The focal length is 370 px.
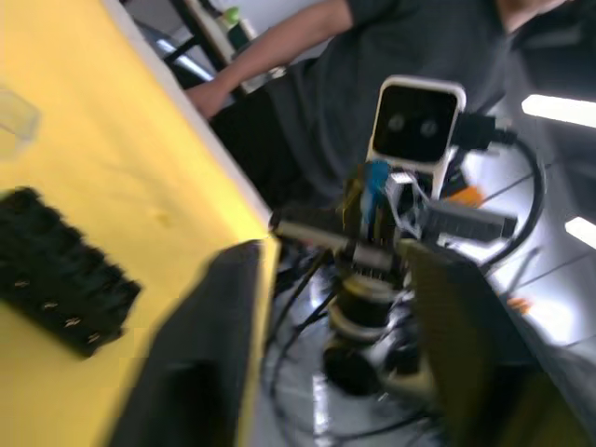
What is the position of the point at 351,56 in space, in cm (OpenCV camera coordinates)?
(12.5, -38.7, 86.0)

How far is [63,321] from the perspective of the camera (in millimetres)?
190

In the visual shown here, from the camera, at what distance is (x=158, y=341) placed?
62mm

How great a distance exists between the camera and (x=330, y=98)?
0.859 meters

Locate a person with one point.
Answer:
(391, 56)

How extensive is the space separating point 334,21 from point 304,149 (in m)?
0.298

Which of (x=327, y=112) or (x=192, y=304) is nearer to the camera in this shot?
(x=192, y=304)

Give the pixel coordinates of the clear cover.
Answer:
(14, 115)

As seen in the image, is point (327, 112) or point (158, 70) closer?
point (158, 70)

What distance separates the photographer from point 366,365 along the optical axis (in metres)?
0.314

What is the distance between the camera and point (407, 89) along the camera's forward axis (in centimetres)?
20.0

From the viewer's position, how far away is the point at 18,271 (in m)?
0.177

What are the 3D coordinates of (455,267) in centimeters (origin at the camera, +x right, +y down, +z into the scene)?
(3.2, 1.0, 7.5)

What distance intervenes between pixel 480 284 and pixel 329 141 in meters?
0.828

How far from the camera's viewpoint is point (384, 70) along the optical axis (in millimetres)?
850

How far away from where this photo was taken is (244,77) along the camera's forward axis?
852 mm

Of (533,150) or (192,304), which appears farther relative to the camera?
(533,150)

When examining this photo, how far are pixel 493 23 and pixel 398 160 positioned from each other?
87.2 centimetres

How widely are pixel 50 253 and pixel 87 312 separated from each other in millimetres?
36
